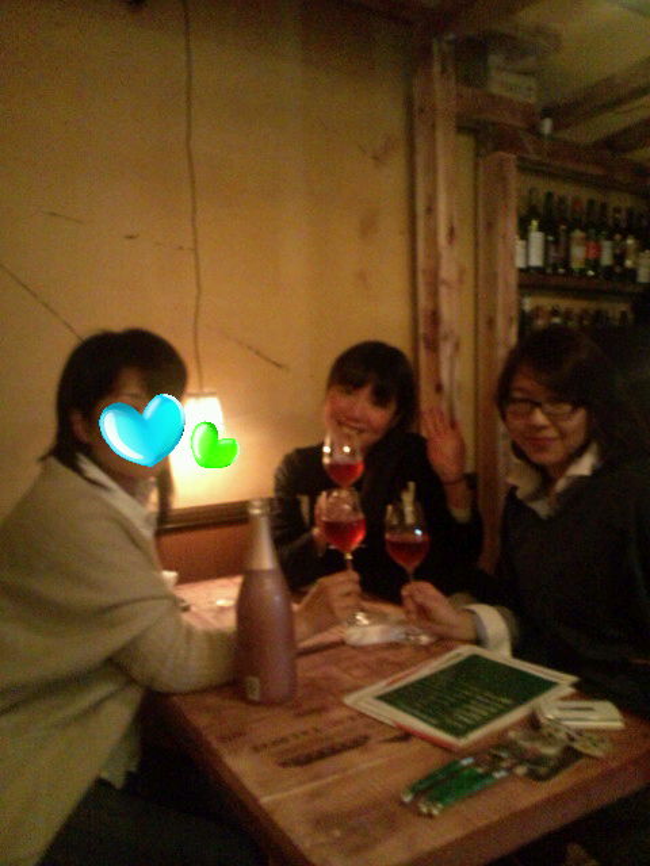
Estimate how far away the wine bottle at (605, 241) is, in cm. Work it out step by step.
Opposite edges: (605, 203), (605, 279)
True size ≈ 30.8 cm
Apparent size = 279 - 203 = 76 px
Focal length ≈ 700 px
Depth = focal length · true size / apparent size = 700 · 30.8 / 76 = 283.7 cm
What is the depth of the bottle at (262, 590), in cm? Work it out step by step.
Opposite edges: (266, 500), (265, 705)
True size ≈ 31.4 cm
Apparent size = √((266 - 265)² + (705 - 500)²) = 205 px
Depth = focal length · true size / apparent size = 700 · 31.4 / 205 = 107.2 cm
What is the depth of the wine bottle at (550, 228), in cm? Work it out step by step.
Opposite edges: (549, 191), (552, 274)
True size ≈ 30.9 cm
Apparent size = √((552 - 549)² + (274 - 191)²) = 83 px
Depth = focal length · true size / apparent size = 700 · 30.9 / 83 = 260.6 cm
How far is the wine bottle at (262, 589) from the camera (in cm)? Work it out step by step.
Opposite edges: (266, 500), (265, 704)
True size ≈ 31.3 cm
Apparent size = √((266 - 265)² + (704 - 500)²) = 204 px
Depth = focal length · true size / apparent size = 700 · 31.3 / 204 = 107.4 cm
